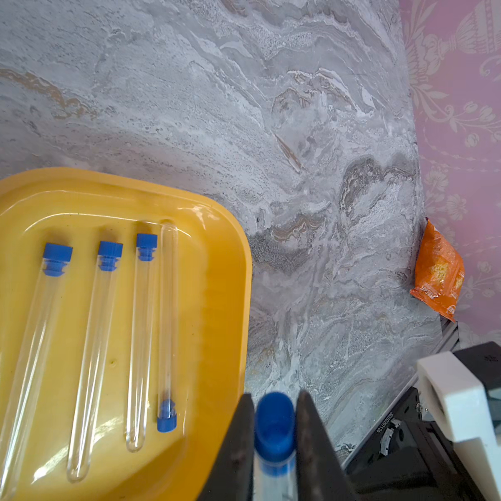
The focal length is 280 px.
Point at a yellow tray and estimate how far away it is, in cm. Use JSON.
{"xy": [74, 207], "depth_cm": 19.8}
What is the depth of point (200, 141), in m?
0.265
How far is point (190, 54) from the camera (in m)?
0.258
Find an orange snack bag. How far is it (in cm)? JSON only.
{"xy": [439, 261], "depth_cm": 48.1}
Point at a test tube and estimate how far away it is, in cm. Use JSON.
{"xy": [8, 460], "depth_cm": 17.9}
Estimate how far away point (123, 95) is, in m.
0.225
